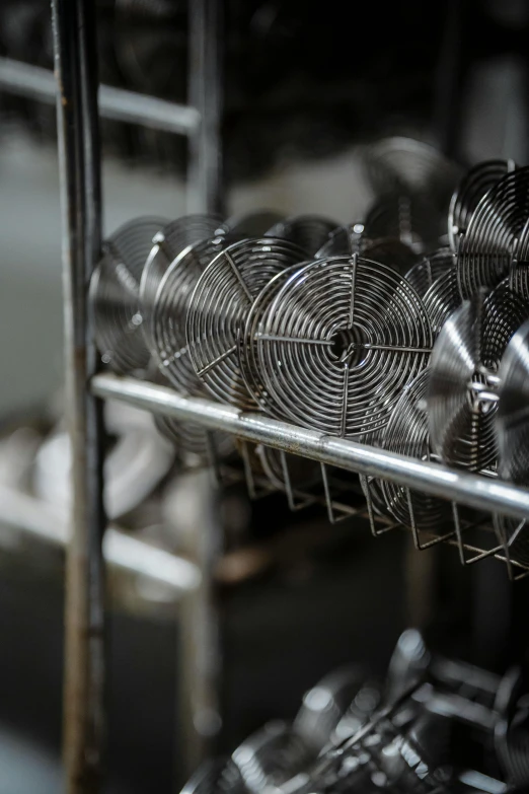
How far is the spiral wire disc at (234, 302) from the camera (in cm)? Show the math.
Edge pixels: (266, 235), (215, 399)
True size ≈ 8.2 cm
Size in pixels = √((266 - 215)² + (399 - 235)²) = 172 px
Focal length ≈ 2060 px
Depth = focal length · true size / size in pixels = 2060 · 8.2 / 172 = 98.2 cm
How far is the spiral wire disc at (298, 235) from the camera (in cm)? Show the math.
Edge pixels: (265, 234), (338, 224)
True size ≈ 3.9 cm
Size in pixels = √((338 - 265)² + (234 - 224)²) = 74 px
Depth = focal length · true size / size in pixels = 2060 · 3.9 / 74 = 108.6 cm
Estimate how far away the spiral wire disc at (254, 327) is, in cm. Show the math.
Edge pixels: (299, 262), (274, 417)
True size ≈ 7.4 cm
Size in pixels = √((299 - 274)² + (417 - 262)²) = 157 px
Depth = focal length · true size / size in pixels = 2060 · 7.4 / 157 = 97.1 cm
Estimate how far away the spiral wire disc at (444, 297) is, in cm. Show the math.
Edge pixels: (453, 267), (434, 335)
True size ≈ 3.4 cm
Size in pixels = √((453 - 434)² + (335 - 267)²) = 71 px
Depth = focal length · true size / size in pixels = 2060 · 3.4 / 71 = 98.6 cm
